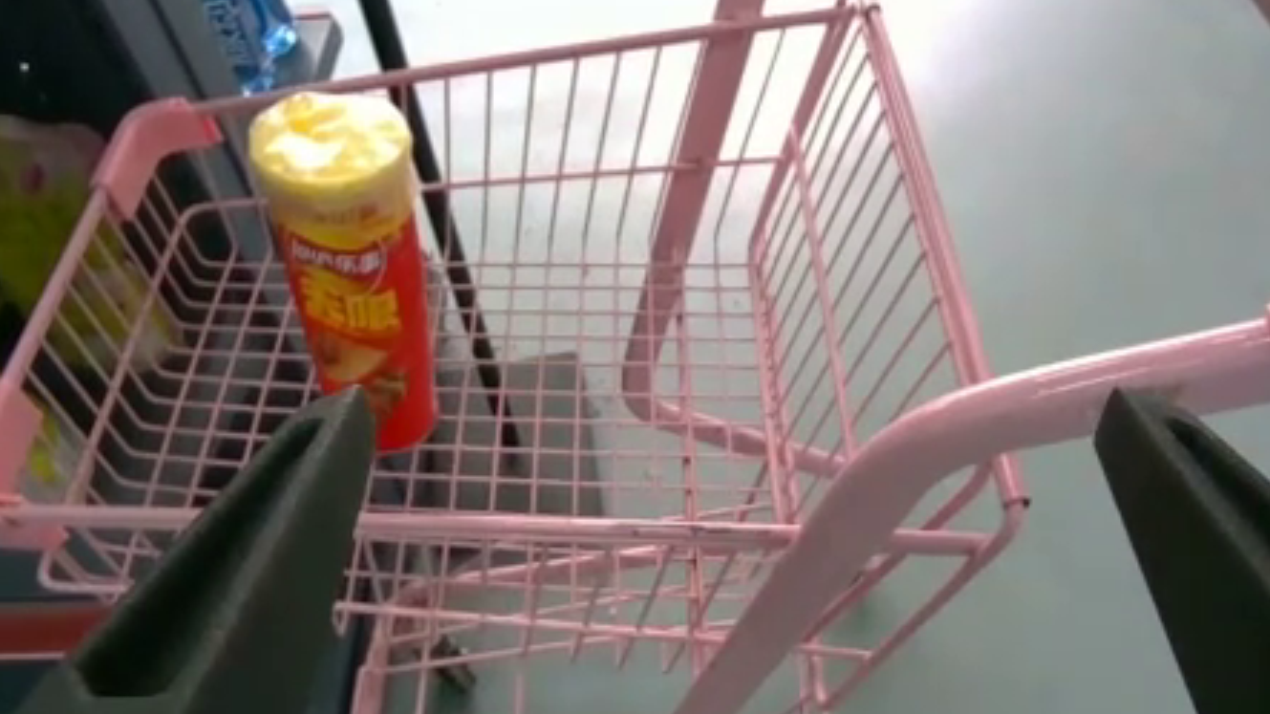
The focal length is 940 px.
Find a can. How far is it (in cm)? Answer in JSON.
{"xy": [328, 139], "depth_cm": 41.3}
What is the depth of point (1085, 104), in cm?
179.0
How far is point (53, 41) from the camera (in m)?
0.590
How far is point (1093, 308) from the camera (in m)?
1.481
